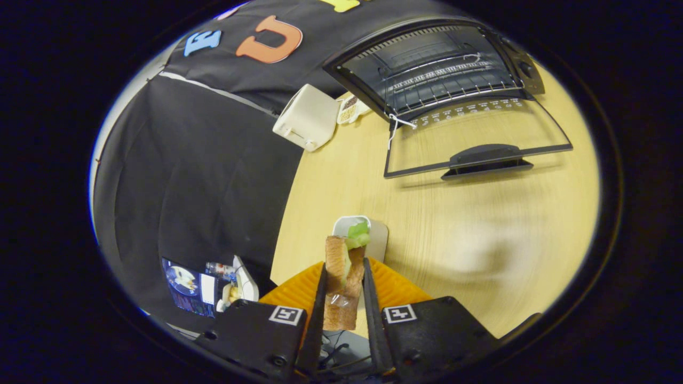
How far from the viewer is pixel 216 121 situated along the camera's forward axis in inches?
24.06

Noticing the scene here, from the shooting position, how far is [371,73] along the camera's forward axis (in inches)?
9.22

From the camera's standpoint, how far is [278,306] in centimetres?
6.2

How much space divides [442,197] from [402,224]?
0.229 feet

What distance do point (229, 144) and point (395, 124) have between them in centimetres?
78.6

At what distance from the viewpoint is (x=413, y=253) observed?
0.198 m

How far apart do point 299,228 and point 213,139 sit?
0.705 m

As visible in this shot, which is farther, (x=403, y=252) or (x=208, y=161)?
(x=208, y=161)

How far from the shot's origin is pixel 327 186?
39.2cm

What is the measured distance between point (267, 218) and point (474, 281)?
0.871 metres

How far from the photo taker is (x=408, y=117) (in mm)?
260

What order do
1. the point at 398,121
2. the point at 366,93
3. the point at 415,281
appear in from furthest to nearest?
the point at 398,121 > the point at 366,93 > the point at 415,281

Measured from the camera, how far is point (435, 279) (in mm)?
161

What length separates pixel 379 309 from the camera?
0.068 meters

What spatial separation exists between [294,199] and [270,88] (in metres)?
0.672

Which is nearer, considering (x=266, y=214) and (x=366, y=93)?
(x=366, y=93)

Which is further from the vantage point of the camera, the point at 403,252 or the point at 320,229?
the point at 320,229

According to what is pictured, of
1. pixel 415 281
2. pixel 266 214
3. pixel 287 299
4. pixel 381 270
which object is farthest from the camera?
pixel 266 214

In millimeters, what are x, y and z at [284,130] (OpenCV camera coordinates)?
(-158, -188, 392)

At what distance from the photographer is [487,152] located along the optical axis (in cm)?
13.1

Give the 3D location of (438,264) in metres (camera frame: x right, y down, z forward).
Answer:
(0.110, 0.096, 0.167)

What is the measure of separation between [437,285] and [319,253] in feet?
0.786

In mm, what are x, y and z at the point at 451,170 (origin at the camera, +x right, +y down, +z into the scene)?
(133, -36, 187)
